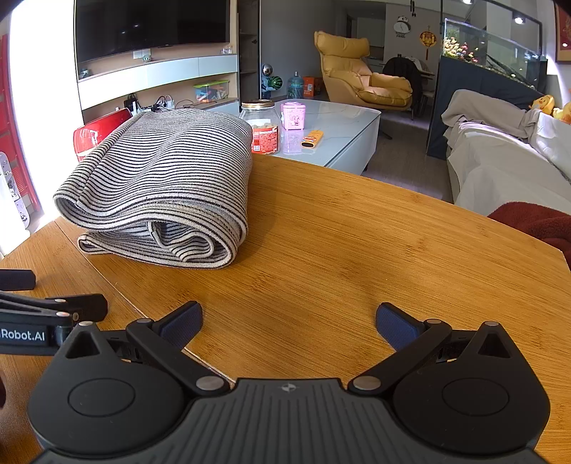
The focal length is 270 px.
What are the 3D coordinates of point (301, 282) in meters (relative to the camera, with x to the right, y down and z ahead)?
(0.008, 0.026, 0.173)

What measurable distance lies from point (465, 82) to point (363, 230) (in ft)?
7.018

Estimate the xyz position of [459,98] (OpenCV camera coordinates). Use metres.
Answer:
(1.225, -1.035, 1.410)

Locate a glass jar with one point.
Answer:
[260,125]

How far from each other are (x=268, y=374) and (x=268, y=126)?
619mm

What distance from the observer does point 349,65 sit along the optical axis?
208.6 centimetres

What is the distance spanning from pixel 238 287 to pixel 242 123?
176 millimetres

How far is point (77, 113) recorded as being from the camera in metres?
1.138

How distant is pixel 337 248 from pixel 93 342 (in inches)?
6.73

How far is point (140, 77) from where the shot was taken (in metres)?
1.511

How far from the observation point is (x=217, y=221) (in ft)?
0.530

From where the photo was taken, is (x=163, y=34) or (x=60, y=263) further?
(x=163, y=34)

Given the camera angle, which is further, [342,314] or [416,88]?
[416,88]

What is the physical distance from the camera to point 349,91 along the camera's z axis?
1806mm

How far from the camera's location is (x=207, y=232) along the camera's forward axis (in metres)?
0.158

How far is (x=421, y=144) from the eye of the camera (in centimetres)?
218.2

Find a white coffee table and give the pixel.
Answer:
(342,125)

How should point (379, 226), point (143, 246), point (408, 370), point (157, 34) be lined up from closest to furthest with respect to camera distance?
point (408, 370)
point (143, 246)
point (379, 226)
point (157, 34)

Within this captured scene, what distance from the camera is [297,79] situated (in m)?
3.498
